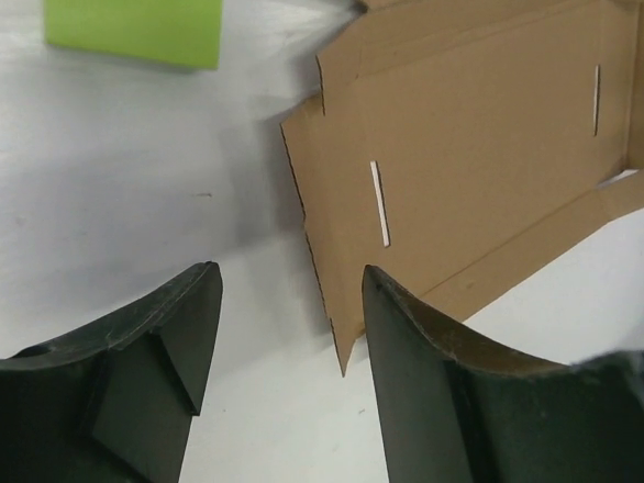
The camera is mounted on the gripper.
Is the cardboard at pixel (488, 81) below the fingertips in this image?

No.

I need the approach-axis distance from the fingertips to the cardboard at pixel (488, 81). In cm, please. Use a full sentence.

The fingertips would draw level with the cardboard at pixel (488, 81) after a forward move of 13.3 cm.

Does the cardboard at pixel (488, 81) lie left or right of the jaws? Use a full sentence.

To reach the cardboard at pixel (488, 81), the hand has to go right.

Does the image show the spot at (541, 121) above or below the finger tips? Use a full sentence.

The spot at (541, 121) appears above the finger tips in the image.

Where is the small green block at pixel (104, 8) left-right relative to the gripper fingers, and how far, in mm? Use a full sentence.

The side-to-side move that centers the gripper on the small green block at pixel (104, 8) is 53 mm left.

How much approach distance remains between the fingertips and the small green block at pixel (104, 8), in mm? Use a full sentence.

To be level with the small green block at pixel (104, 8), the gripper must still advance 43 mm.

